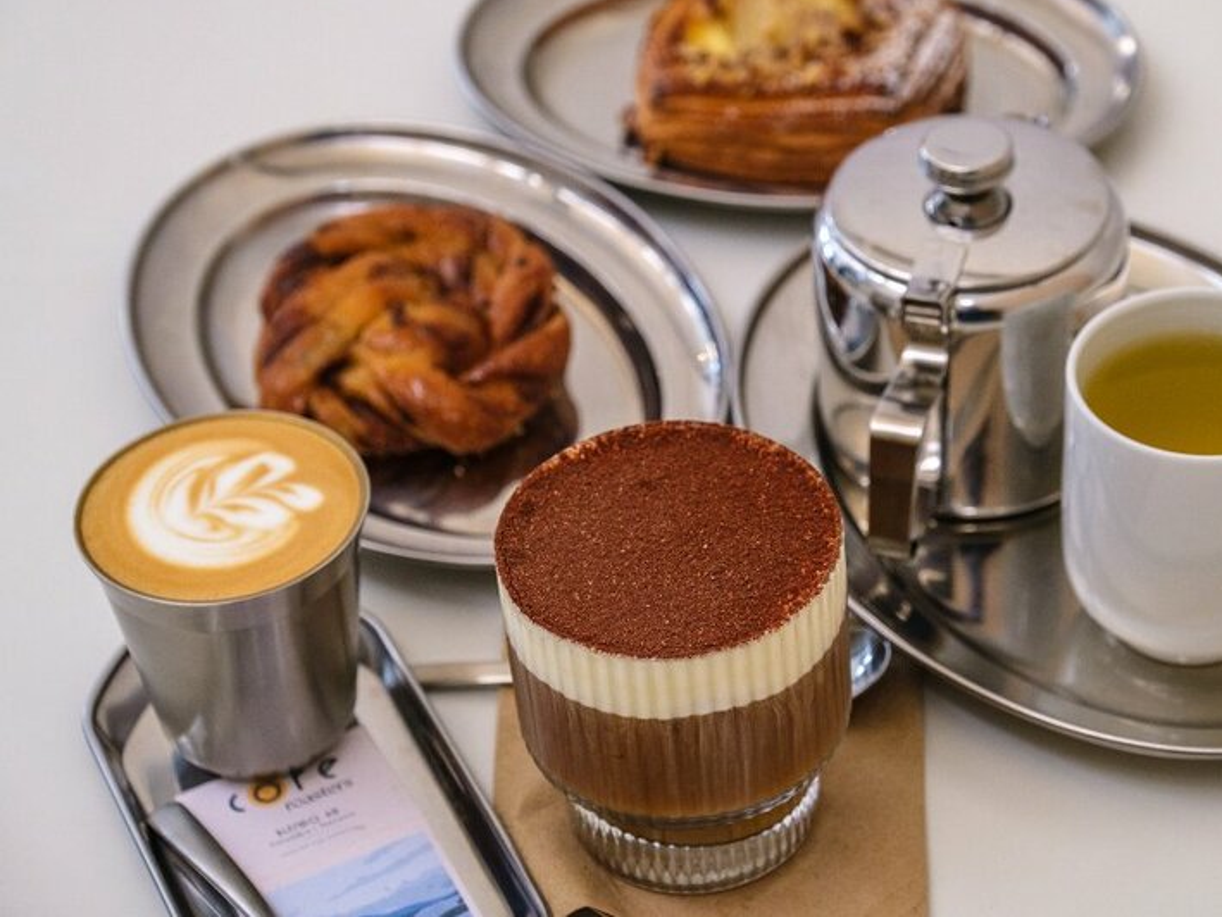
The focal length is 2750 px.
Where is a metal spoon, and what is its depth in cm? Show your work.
Position in the image: (497, 673)
Opposite edges: (417, 676), (890, 655)
Size in pixels = sqrt((890 - 417)^2 + (676 - 655)^2) = 473 px
True size ≈ 12.9 cm
Depth = focal length * true size / size in pixels = 2750 * 12.9 / 473 = 75.0 cm
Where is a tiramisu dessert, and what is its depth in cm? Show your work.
Position in the image: (678, 647)
Opposite edges: (654, 423), (705, 888)
Size in pixels = sqrt((705 - 654)^2 + (888 - 423)^2) = 468 px
True size ≈ 11.4 cm
Depth = focal length * true size / size in pixels = 2750 * 11.4 / 468 = 67.0 cm
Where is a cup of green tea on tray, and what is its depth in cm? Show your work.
Position in the image: (1197, 469)
Opposite edges: (1183, 662), (1210, 290)
Size in pixels = sqrt((1210 - 1183)^2 + (662 - 290)^2) = 373 px
True size ≈ 9.7 cm
Depth = focal length * true size / size in pixels = 2750 * 9.7 / 373 = 71.5 cm
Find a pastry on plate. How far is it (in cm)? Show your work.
Position in the image: (790, 68)
Opposite edges: (631, 109), (962, 30)
Size in pixels = sqrt((962 - 631)^2 + (109 - 30)^2) = 340 px
True size ≈ 11.8 cm
Depth = focal length * true size / size in pixels = 2750 * 11.8 / 340 = 95.4 cm
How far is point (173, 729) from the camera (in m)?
0.715
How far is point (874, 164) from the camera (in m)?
0.790
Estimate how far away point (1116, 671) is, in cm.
74.1
